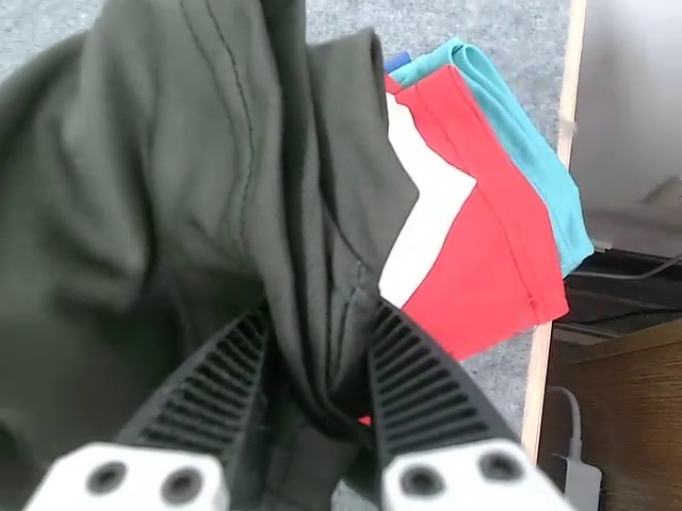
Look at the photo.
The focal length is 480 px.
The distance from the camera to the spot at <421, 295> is 251mm.
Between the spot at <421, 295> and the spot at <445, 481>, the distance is 182mm.
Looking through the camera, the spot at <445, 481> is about 72mm away.
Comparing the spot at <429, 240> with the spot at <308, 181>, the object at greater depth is the spot at <429, 240>.
